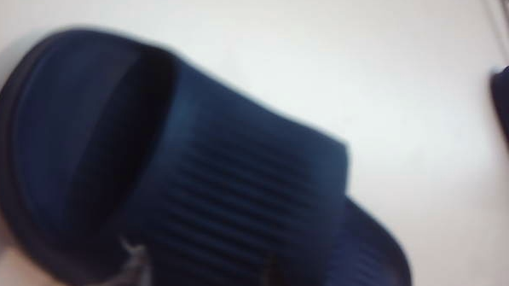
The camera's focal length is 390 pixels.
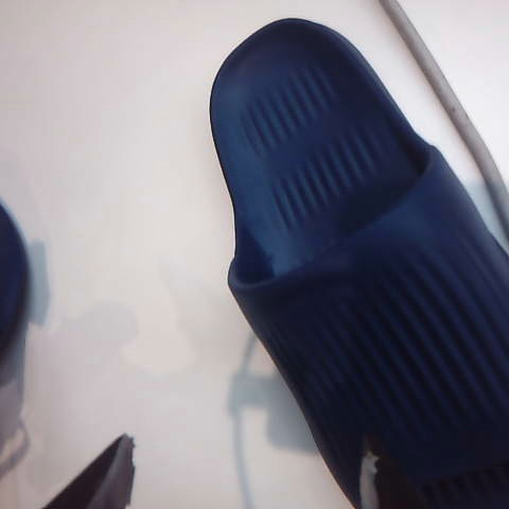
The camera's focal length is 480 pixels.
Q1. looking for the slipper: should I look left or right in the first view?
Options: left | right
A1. left

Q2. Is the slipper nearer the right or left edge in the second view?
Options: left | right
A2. right

